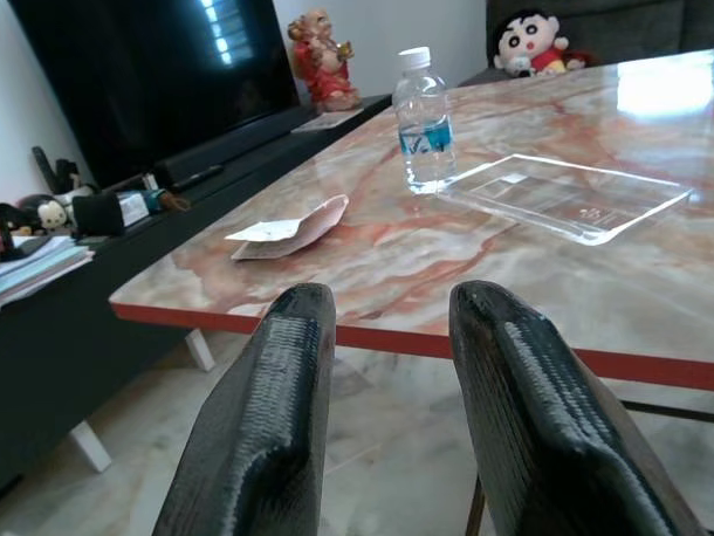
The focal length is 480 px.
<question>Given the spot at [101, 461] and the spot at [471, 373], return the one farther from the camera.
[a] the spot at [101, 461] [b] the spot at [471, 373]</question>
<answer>a</answer>
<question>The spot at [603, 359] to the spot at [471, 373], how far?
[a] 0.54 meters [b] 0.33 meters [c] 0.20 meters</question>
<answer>c</answer>
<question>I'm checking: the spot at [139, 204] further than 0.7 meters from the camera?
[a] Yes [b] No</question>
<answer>a</answer>
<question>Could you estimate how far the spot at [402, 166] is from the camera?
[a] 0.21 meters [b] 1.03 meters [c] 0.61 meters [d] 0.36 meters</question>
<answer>c</answer>
